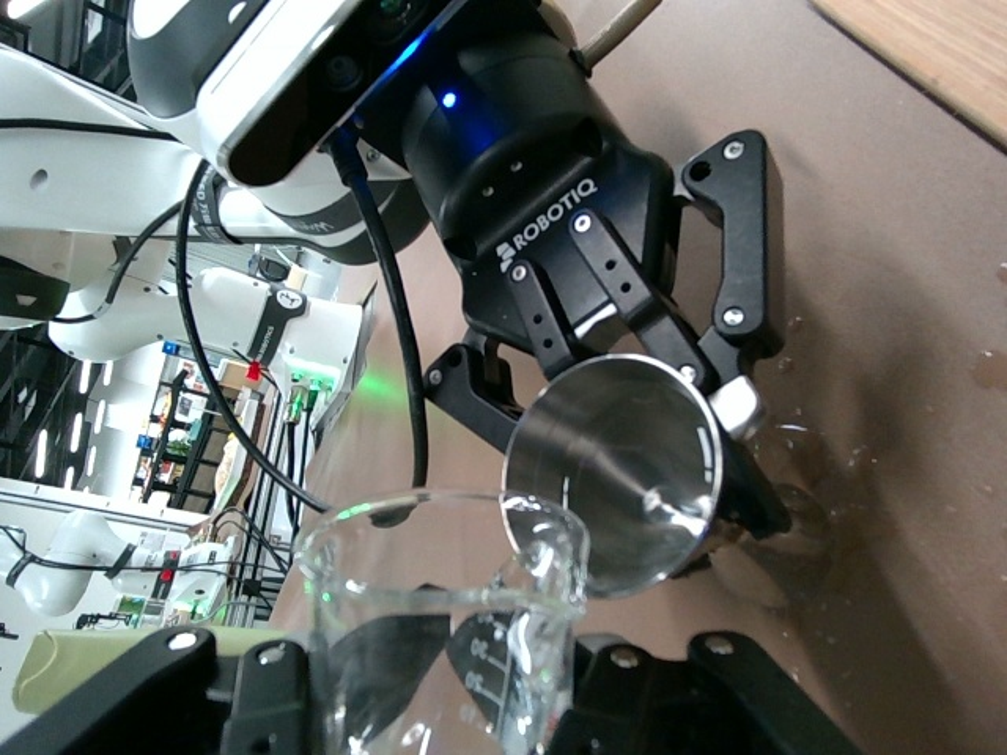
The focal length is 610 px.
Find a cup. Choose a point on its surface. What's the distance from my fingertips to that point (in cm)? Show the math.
Where the fingertips would meet: at (467, 602), depth ≈ 16.4 cm
Cup: at (617, 472), depth ≈ 15.3 cm
Forward = object depth − fingertip depth = 15.3 − 16.4 = -1.1 cm
Right of the fingertips ≈ 3.8 cm
Down from the fingertips ≈ -3.7 cm
Straight-line distance = √(forward² + right² + down²) = √((-1.1)² + 3.8² + (-3.7)²) = 5.4 cm
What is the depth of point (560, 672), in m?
0.106
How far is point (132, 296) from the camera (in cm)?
78.8
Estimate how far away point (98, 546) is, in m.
1.417
